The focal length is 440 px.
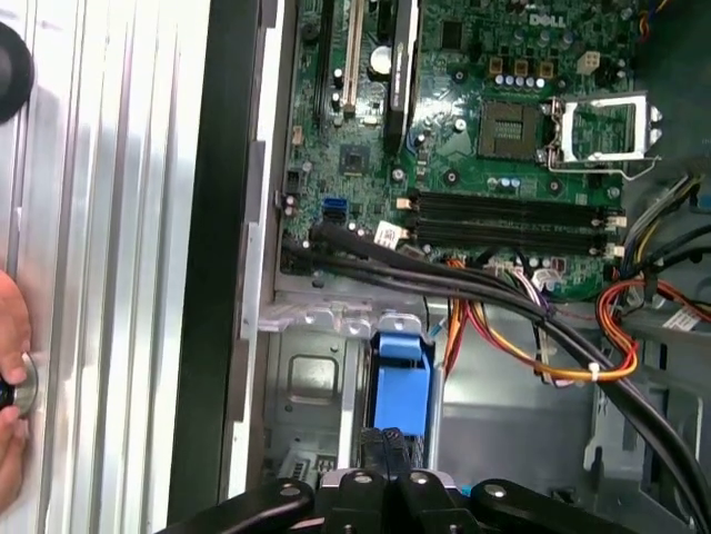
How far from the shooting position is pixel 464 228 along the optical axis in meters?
0.31

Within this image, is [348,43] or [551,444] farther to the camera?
[551,444]

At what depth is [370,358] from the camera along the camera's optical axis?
0.18m

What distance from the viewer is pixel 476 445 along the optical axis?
33.4 centimetres

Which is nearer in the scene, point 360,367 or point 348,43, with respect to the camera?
point 360,367

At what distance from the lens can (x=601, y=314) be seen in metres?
0.28

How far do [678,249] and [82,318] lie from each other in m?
0.46

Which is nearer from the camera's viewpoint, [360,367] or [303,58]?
[360,367]

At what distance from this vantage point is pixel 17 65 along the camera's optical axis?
13.27 inches

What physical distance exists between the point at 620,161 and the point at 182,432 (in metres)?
0.32

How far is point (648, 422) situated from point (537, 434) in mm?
119

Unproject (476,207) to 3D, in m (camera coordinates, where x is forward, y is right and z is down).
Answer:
(0.314, 0.086, -0.046)

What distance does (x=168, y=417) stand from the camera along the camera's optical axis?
0.34m

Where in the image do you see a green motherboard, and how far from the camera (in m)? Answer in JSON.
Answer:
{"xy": [500, 124], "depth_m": 0.319}

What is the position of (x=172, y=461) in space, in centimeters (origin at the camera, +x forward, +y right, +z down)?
(16.1, -6.8, 7.0)

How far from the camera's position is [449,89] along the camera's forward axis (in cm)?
32.1

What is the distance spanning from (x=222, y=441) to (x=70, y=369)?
0.818 feet

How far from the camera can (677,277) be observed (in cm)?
32.6
